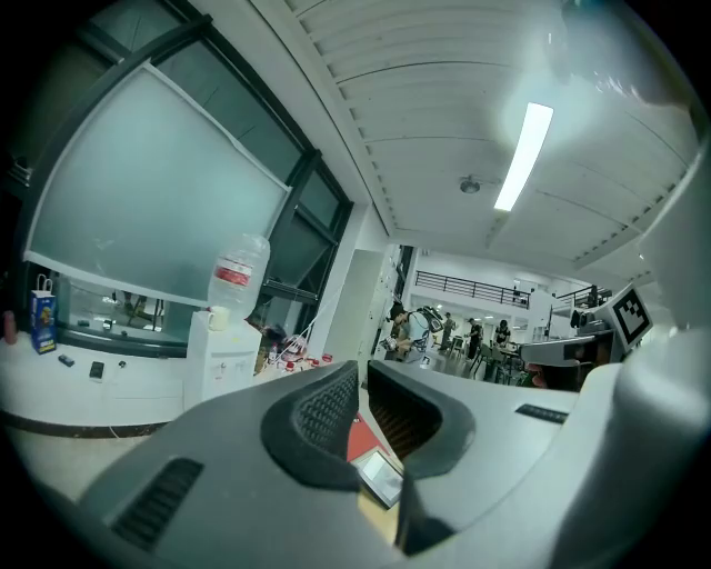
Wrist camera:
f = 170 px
Input: please estimate depth for the point seen at (358, 438)
Output: About 0.39 meters.
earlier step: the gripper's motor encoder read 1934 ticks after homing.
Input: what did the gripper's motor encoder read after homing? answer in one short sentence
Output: it read 1934 ticks after homing.
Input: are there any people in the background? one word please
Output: yes
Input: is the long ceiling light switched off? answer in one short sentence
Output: no, the long ceiling light is on.
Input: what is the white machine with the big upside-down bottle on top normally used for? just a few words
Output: dispensing drinking water
